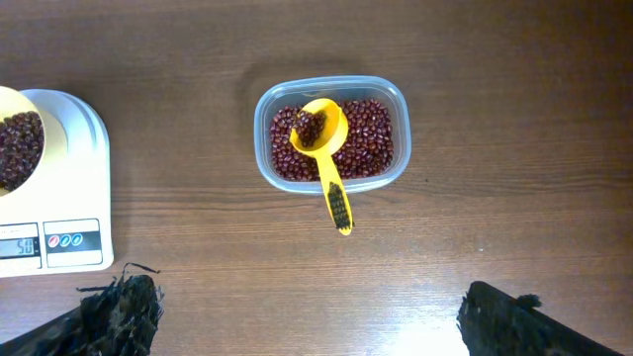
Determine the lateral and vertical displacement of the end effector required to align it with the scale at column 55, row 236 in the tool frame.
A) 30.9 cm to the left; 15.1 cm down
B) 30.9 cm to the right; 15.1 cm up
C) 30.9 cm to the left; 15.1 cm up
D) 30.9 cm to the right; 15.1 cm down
A

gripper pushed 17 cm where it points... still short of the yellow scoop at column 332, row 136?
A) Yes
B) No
A

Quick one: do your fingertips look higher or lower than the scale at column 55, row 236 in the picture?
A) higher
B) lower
B

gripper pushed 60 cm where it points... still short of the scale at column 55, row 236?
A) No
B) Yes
A

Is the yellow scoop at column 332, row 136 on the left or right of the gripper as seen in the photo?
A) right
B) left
A

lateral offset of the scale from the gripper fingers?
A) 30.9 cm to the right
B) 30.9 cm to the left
B

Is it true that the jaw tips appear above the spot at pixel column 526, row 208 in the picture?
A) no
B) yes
A

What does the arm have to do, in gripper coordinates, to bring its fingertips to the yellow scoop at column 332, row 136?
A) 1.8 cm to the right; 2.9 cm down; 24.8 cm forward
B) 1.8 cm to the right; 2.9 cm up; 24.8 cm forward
A

